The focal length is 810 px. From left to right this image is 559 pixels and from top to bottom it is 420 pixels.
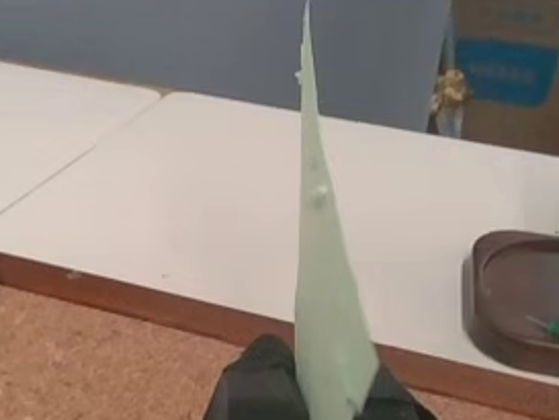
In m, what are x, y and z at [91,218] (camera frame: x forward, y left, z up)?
(0.383, 0.090, -0.004)

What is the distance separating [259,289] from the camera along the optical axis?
0.335m

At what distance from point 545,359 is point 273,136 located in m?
0.243

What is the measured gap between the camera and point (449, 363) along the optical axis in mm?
279

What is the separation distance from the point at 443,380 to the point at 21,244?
0.192m

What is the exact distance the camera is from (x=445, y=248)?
1.257ft

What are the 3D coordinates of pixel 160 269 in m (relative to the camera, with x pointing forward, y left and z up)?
(0.344, 0.051, -0.026)

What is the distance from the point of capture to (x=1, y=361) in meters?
0.261

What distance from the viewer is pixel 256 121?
0.516 meters

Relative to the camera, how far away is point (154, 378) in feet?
0.856

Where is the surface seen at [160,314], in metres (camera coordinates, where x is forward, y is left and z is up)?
(0.292, 0.044, -0.039)

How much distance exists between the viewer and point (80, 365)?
263mm

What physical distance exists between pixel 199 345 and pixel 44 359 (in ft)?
0.176

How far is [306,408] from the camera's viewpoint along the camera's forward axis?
7.4 cm

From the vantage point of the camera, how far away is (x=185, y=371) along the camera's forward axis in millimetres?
266

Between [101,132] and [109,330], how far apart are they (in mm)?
223
